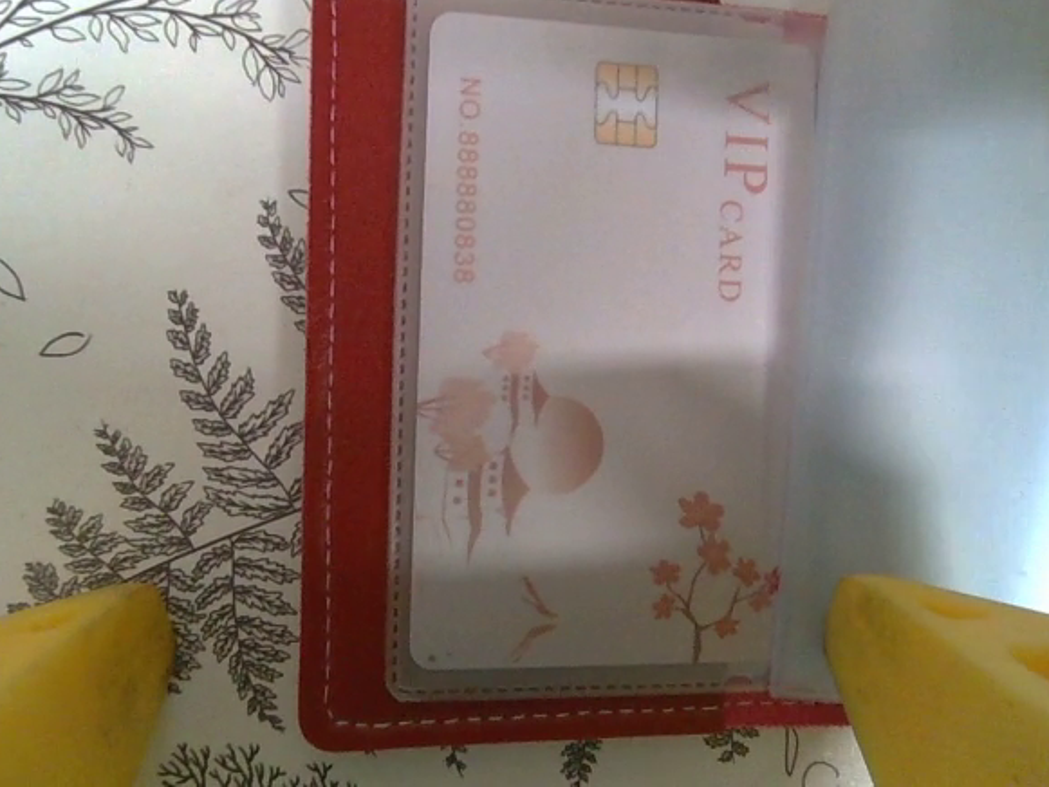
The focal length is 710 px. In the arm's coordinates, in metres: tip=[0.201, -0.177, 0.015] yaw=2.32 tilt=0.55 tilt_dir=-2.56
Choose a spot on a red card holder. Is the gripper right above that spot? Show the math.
Red card holder: pixel (347, 706)
Spot straight below the gripper: (498, 612)
Gap right in the picture ≈ -0.020 m
Gap up in the picture ≈ -0.011 m
Picture right, in the arm's axes = (cos(yaw), sin(yaw)) = (cos(2.32), sin(2.32)) = (-0.681, 0.732)
Picture up, in the arm's axes = (-sin(yaw), cos(yaw)) = (-0.732, -0.681)
Move = gap right * picture right + gap up * picture up = -0.020 * (-0.681, 0.732) + (-0.011) * (-0.732, -0.681) = (0.022, -0.007) m
New position = tip + move = (0.201, -0.177) + (0.022, -0.007) = (0.223, -0.184) m
Length of the move = sqrt(0.022^2 + (-0.007)^2) = 0.023 m
Lined up (within 0.02 m)? 0.023 >= 0.02, so no
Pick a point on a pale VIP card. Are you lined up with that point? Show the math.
Pale VIP card: pixel (609, 165)
Spot straight below the gripper: (498, 612)
Gap right in the picture ≈ 0.015 m
Gap up in the picture ≈ 0.061 m
Picture right, in the arm's axes = (cos(yaw), sin(yaw)) = (cos(2.32), sin(2.32)) = (-0.681, 0.732)
Picture up, in the arm's axes = (-sin(yaw), cos(yaw)) = (-0.732, -0.681)
Move = gap right * picture right + gap up * picture up = 0.015 * (-0.681, 0.732) + 0.061 * (-0.732, -0.681) = (-0.055, -0.031) m
New position = tip + move = (0.201, -0.177) + (-0.055, -0.031) = (0.146, -0.208) m
Length of the move = sqrt((-0.055)^2 + (-0.031)^2) = 0.063 m
Lined up (within 0.02 m)? 0.063 >= 0.02, so no
